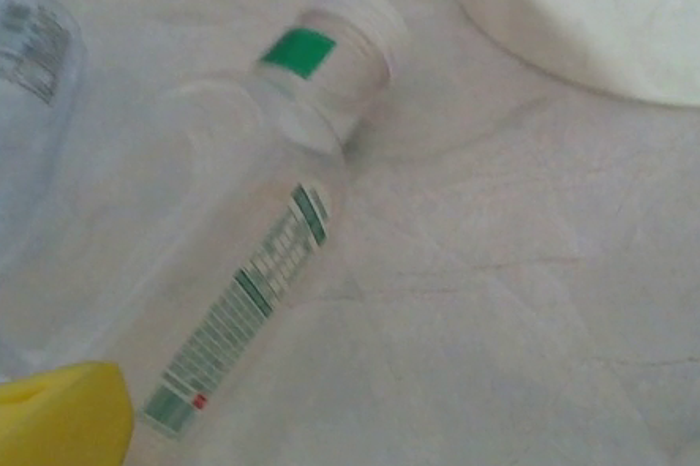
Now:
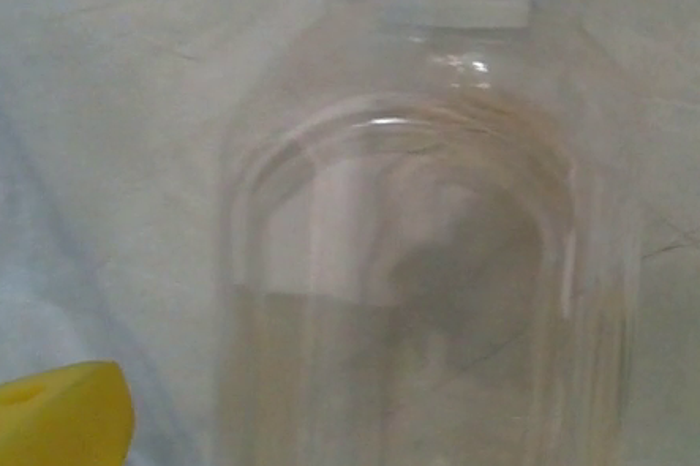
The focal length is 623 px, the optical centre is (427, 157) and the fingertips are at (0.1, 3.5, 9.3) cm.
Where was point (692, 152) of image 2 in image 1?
[385, 252]
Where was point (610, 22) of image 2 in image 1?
[379, 181]
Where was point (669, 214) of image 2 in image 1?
[357, 278]
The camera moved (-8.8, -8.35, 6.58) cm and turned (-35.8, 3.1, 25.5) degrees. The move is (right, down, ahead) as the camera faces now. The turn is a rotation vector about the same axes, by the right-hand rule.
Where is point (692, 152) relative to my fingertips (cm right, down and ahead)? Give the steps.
Match in image 1: (385, 252)
Lens distortion: small
Without the rotation = (385, 252) rotated by (35.8, -3.1, -25.5) degrees = (301, -129)
Disparity in x = 301 − 692 = -391 px
Pixels from centre = 301 − 427 = -126 px
Depth = (focal length × move right − pixels from centre × move ahead) ÷ disparity = (623 × (-8.8) − (-126) × 6.58) ÷ (-391) = (-5482.4 − (-829.08)) ÷ (-391) = -4653.32 ÷ (-391) = 11.9 cm
Right of the camera = (x − centre x) × depth ÷ focal length = (692 − 427) × 11.9 ÷ 623 = 5.1 cm
Down from the camera = (y − centre y) × depth ÷ focal length = (152 − 157) × 11.9 ÷ 623 = -0.1 cm
From the fingertips = (right, down, depth) − fingertips = (5.1, -0.1, 11.9) − (0.1, 3.5, 9.3) = (5.0, -3.6, 2.6) cm
Is that point where the fingertips would close? no
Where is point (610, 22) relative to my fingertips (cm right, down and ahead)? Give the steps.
Match in image 1: (379, 181)
Lens distortion: small
Without the rotation = (379, 181) rotated by (35.8, -3.1, -25.5) degrees = (252, -208)
Disparity in x = 252 − 610 = -358 px
Pixels from centre = 252 − 427 = -175 px
Depth = (focal length × move right − pixels from centre × move ahead) ÷ disparity = (623 × (-8.8) − (-175) × 6.58) ÷ (-358) = (-5482.4 − (-1151.5)) ÷ (-358) = -4330.9 ÷ (-358) = 12.1 cm
Right of the camera = (x − centre x) × depth ÷ focal length = (610 − 427) × 12.1 ÷ 623 = 3.6 cm
Down from the camera = (y − centre y) × depth ÷ focal length = (22 − 157) × 12.1 ÷ 623 = -2.6 cm
From the fingertips = (right, down, depth) − fingertips = (3.6, -2.6, 12.1) − (0.1, 3.5, 9.3) = (3.5, -6.1, 2.8) cm
Is that point where the fingertips would close? no
